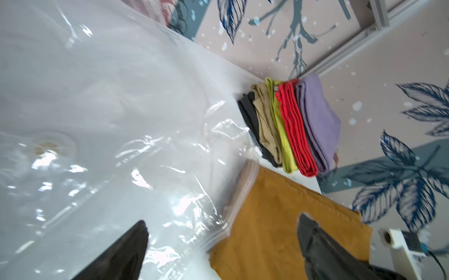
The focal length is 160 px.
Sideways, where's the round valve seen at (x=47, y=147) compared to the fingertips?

About 23.3 centimetres left, I think.

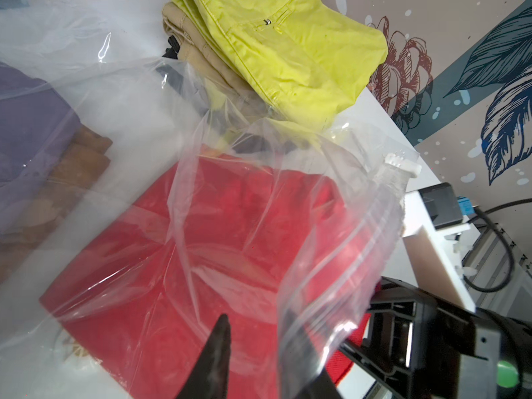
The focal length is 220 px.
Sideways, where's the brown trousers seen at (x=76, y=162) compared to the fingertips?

About 21.3 centimetres left, I think.

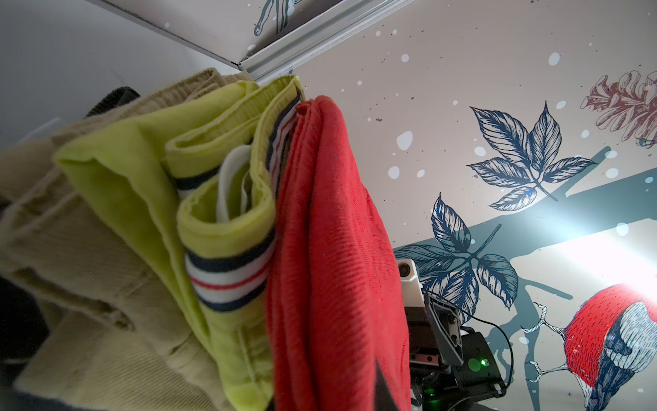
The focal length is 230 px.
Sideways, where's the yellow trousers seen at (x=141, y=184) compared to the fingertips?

About 6.2 centimetres left, I think.

